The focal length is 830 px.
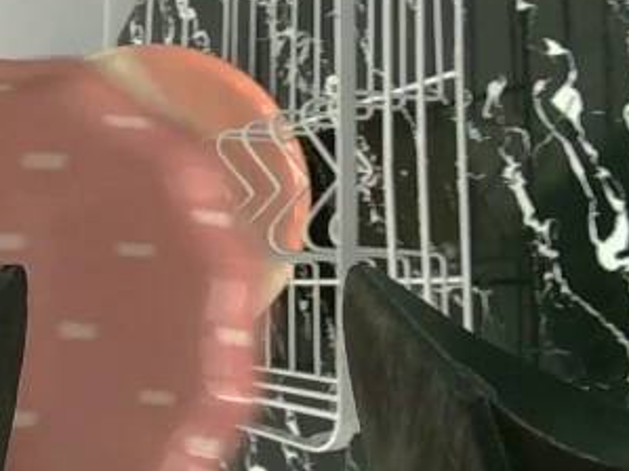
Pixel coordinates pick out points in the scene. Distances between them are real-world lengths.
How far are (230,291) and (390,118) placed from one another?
0.25m

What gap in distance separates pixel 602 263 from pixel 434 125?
5.38 inches

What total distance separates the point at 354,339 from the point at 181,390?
0.17m

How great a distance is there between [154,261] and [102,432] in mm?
66

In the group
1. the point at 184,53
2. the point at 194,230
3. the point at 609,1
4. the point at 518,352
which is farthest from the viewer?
the point at 184,53

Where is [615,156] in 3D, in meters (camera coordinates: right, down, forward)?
(0.137, -0.037, 0.400)

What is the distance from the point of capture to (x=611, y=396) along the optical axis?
0.40 m

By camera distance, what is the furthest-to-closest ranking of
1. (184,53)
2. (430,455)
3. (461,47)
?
(184,53) → (461,47) → (430,455)

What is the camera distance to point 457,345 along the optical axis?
0.11 meters

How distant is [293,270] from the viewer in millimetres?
579

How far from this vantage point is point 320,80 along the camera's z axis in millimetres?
592

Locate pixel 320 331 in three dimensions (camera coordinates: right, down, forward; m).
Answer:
(0.003, 0.064, 0.573)

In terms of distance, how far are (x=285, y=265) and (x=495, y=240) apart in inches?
6.36

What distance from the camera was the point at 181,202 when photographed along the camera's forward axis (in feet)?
0.92

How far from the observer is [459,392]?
92 millimetres

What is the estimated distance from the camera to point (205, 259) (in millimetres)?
289

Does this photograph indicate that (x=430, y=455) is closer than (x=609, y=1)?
Yes

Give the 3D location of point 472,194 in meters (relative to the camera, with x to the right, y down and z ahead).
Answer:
(0.085, -0.023, 0.471)

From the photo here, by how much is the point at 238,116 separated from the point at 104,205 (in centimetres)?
28.2

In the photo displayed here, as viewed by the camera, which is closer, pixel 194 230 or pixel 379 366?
pixel 379 366

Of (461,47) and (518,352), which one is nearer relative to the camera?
(518,352)

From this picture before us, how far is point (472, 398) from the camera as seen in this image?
0.296 ft

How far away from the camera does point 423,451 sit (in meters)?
0.10
